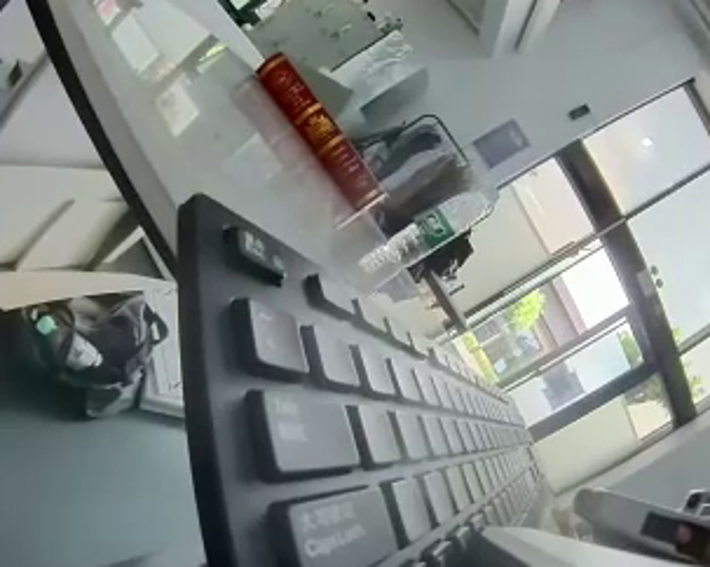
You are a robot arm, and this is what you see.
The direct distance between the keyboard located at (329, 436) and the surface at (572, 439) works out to 4.3 meters.
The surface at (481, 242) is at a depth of 3.4 meters.
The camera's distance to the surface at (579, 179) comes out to 3.2 meters.
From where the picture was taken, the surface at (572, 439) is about 3.2 meters away.
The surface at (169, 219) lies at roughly 0.1 meters from the camera.
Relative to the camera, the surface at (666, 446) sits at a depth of 2.8 meters.
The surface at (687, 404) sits 2.9 meters from the camera.
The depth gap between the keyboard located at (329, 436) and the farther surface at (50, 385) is 0.5 meters.
